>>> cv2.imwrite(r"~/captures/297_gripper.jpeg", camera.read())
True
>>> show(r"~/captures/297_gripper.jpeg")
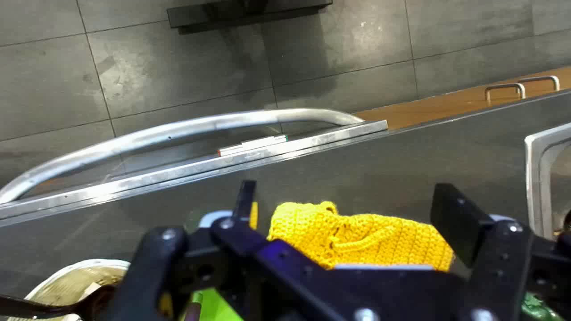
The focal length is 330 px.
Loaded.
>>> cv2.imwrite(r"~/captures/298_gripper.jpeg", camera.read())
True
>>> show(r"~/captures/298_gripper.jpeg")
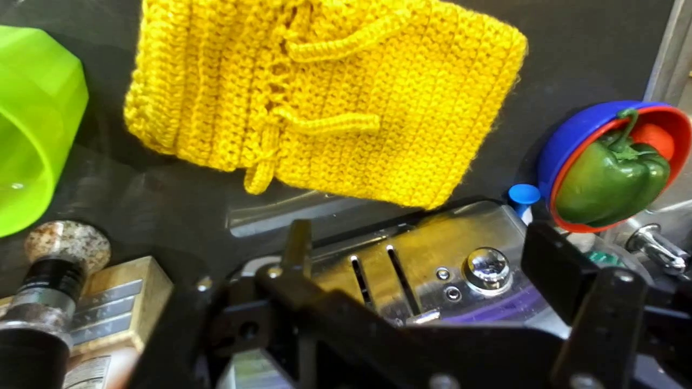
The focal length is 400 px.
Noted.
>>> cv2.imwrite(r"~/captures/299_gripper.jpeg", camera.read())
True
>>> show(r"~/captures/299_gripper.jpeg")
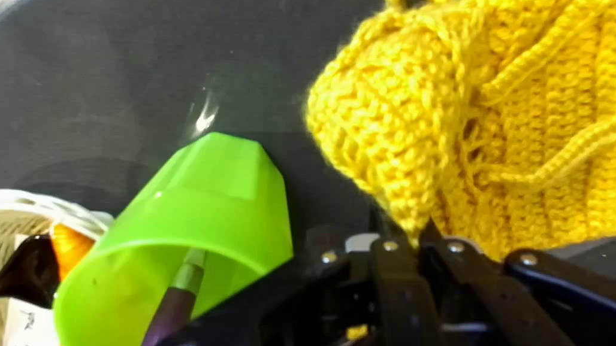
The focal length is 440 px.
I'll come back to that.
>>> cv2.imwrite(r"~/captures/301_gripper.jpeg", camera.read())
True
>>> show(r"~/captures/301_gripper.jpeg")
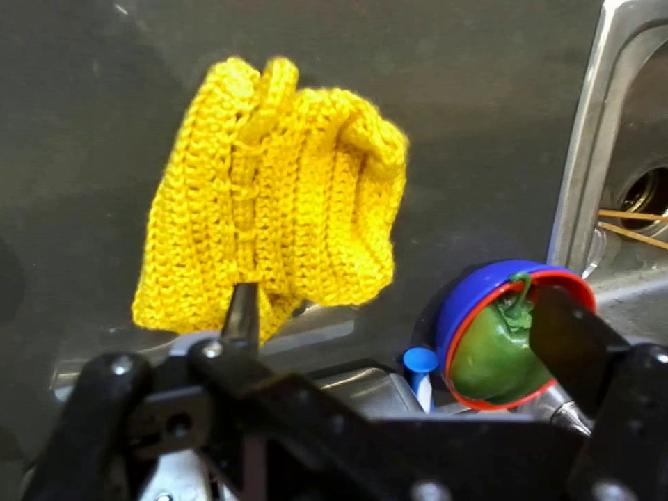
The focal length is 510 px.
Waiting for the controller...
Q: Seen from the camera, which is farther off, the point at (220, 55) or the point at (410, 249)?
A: The point at (410, 249) is farther.
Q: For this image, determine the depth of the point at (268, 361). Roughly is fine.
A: Roughly 0.41m.
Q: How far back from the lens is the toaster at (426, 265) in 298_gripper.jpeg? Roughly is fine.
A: It's roughly 0.35m from the lens.
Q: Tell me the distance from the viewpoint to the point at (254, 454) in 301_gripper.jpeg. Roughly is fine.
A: It's roughly 0.10m from the lens.
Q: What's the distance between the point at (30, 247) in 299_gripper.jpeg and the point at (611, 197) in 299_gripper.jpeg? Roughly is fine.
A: They're about 0.29m apart.
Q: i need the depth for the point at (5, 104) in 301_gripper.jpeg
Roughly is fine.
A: It's roughly 0.27m from the lens.
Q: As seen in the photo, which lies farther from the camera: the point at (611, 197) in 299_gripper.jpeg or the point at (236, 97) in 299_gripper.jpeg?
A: The point at (236, 97) in 299_gripper.jpeg.
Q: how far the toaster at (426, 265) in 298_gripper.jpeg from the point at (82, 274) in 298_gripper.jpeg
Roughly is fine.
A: Approximately 0.28m.
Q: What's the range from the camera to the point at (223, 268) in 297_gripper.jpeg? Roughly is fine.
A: 0.12m, roughly.
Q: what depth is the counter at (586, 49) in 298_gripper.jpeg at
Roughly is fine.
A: Looks like 0.35m.
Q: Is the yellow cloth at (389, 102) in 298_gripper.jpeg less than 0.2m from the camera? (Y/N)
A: N
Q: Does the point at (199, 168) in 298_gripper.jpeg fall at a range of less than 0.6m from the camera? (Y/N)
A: Y
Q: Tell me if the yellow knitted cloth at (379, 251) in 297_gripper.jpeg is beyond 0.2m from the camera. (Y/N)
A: Y
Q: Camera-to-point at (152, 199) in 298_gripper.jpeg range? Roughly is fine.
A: Somewhere near 0.33m.
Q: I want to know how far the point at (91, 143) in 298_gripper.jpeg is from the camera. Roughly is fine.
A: Close to 0.29m.
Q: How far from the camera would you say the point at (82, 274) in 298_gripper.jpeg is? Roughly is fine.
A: 0.31m from the camera.
